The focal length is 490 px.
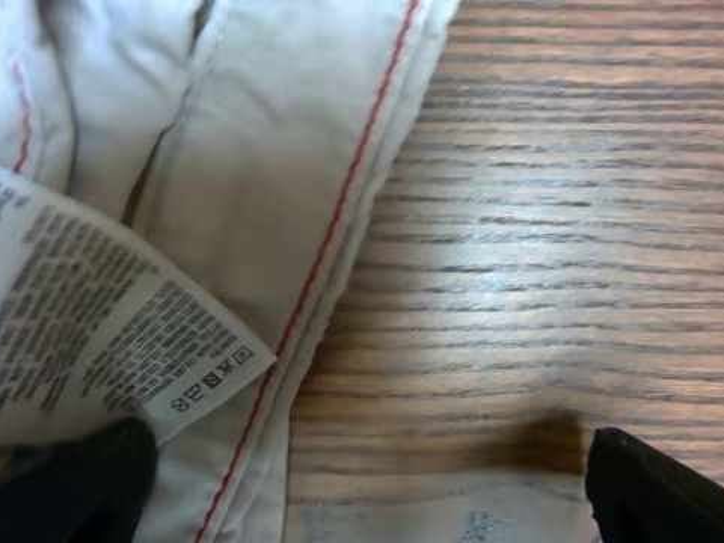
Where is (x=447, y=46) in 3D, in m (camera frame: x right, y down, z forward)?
(0.018, -0.046, 0.100)

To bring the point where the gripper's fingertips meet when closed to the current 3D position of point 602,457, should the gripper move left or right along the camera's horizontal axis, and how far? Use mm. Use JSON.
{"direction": "right", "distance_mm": 43}

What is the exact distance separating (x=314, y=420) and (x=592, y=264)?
0.07 meters

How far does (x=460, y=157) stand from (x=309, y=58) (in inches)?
1.41

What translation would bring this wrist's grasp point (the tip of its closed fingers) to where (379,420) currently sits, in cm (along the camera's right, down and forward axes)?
(0.2, -0.2, 1.0)

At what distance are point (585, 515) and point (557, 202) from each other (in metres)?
0.07

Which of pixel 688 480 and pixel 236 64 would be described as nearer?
pixel 688 480

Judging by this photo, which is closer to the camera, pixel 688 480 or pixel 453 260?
pixel 688 480

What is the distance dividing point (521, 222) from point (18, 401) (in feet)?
0.32

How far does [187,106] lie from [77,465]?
0.211ft

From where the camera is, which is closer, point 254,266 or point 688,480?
point 688,480

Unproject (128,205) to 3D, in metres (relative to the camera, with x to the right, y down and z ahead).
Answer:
(-0.045, -0.013, 0.095)

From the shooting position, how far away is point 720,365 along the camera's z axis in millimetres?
102

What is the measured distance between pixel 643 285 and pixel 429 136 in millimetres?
55

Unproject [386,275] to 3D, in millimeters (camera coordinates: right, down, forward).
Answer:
(5, 1, 103)

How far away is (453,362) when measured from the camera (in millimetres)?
104

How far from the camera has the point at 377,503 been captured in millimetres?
106

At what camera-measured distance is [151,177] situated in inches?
3.73

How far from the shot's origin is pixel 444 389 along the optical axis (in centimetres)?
10.4

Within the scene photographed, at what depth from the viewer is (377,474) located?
0.11m

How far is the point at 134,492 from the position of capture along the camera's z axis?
8.9cm

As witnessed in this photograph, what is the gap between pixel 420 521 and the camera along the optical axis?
0.348 feet

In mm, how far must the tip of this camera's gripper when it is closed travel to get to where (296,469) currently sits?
21

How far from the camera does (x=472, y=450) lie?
0.10m
